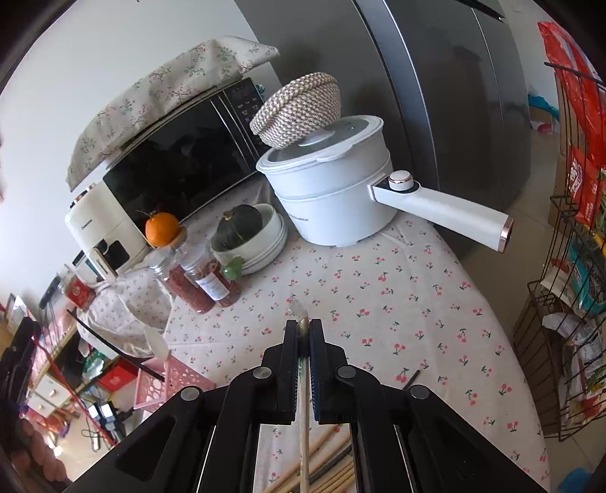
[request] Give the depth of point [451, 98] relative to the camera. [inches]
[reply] 13.4 in
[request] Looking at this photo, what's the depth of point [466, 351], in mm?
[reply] 198 mm
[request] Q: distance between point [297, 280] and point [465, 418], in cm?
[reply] 33.3 cm
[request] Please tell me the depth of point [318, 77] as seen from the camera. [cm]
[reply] 30.0 cm
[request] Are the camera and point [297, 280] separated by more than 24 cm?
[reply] yes
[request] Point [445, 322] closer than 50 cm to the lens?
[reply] yes
